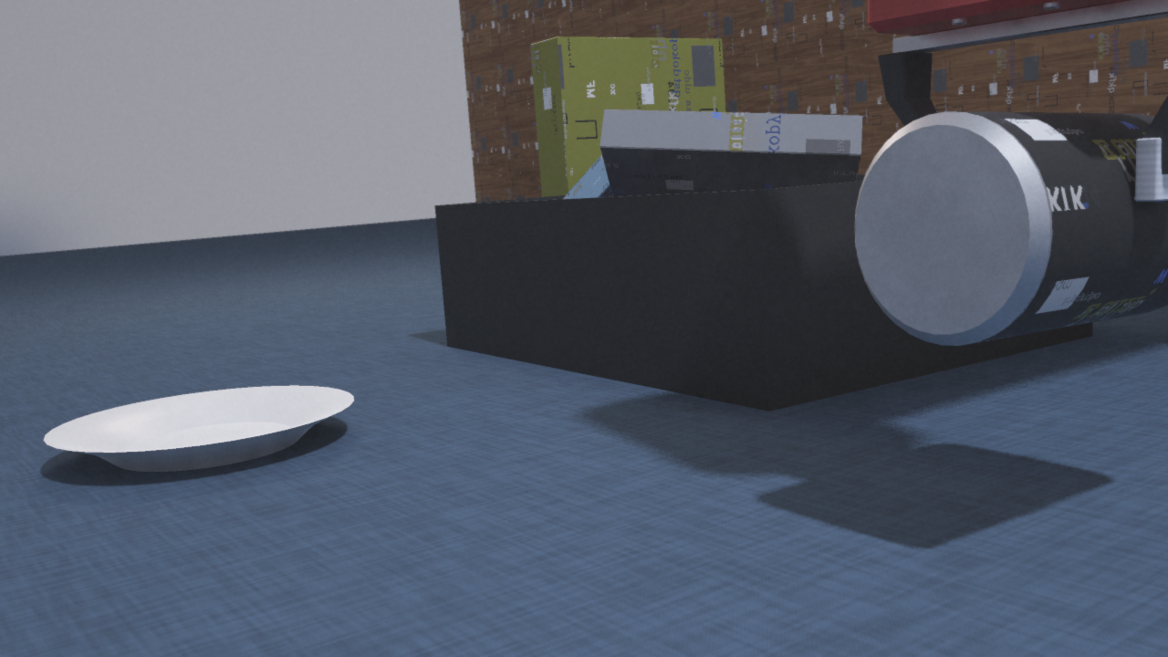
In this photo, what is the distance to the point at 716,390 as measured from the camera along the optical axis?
626mm

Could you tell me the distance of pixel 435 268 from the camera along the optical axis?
1874 millimetres

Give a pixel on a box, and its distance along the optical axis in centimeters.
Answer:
[726,151], 74.3 centimeters

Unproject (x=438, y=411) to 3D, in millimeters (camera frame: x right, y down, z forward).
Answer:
(-88, 50, 656)

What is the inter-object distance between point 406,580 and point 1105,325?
2.018 feet

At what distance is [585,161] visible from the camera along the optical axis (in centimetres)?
106.8

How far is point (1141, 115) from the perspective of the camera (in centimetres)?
38.5

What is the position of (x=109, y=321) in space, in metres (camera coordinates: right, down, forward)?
(-0.595, -0.009, 1.357)

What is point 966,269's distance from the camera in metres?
0.33

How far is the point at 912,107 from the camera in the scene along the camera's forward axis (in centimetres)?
40.3

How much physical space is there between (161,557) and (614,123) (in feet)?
1.50

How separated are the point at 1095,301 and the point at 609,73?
2.562 feet

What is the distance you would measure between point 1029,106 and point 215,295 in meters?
2.42

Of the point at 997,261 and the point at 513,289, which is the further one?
the point at 513,289

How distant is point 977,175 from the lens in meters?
0.33

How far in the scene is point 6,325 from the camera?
55.40 inches

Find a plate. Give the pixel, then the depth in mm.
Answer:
[201, 427], 638 mm

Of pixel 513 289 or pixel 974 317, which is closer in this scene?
pixel 974 317
